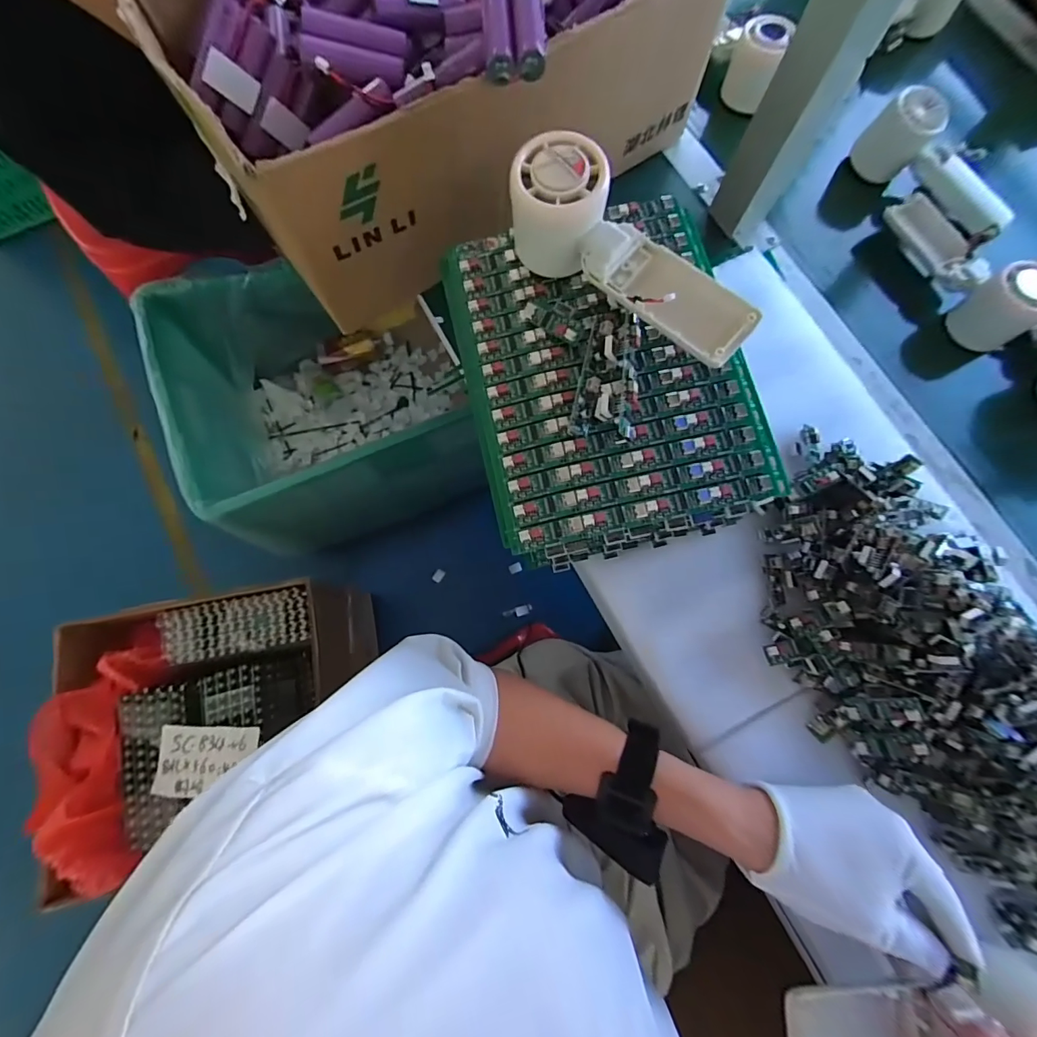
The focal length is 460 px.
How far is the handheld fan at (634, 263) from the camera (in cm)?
27.6
